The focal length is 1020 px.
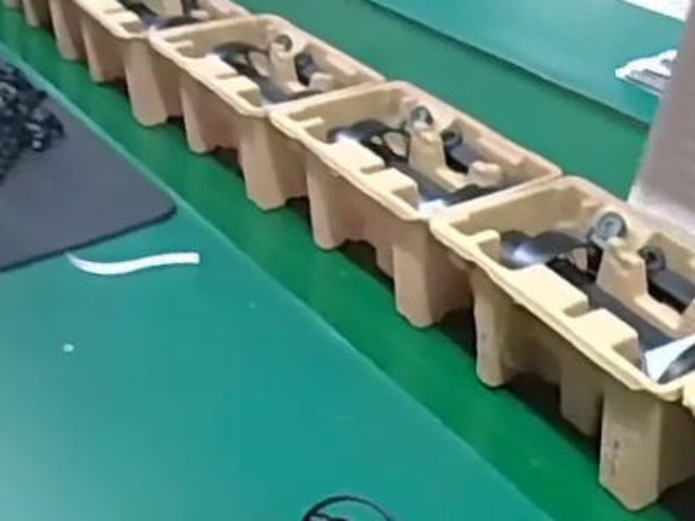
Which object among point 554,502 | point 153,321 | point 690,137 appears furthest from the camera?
point 153,321

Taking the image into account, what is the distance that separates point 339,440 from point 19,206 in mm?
420

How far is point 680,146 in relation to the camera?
2.355 ft

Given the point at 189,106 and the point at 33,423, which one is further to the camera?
the point at 189,106

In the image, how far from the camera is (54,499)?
0.636 metres

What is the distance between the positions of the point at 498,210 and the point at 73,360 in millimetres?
325

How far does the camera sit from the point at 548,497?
2.101 ft

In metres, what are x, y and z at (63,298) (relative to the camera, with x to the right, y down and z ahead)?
(-0.221, 0.029, 0.818)

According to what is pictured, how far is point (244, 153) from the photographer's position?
0.945 metres

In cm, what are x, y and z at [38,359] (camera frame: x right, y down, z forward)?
(-21.9, 7.0, 75.2)

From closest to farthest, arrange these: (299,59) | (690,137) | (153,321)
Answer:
(690,137), (153,321), (299,59)

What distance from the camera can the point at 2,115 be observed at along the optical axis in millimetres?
1027

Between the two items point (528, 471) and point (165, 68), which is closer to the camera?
point (528, 471)

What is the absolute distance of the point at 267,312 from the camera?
32.36 inches

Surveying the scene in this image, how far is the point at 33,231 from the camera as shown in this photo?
0.944m

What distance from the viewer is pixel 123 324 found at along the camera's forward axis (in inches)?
31.33

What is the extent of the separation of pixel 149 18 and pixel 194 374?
52.3cm

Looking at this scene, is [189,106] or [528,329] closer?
[528,329]

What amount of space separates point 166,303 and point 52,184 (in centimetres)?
24.6

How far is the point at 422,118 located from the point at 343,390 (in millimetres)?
265

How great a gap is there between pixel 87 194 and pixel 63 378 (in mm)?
312

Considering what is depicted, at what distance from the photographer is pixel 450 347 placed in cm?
78.0

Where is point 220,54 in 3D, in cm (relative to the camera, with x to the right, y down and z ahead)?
(-12.7, -20.6, 102.6)
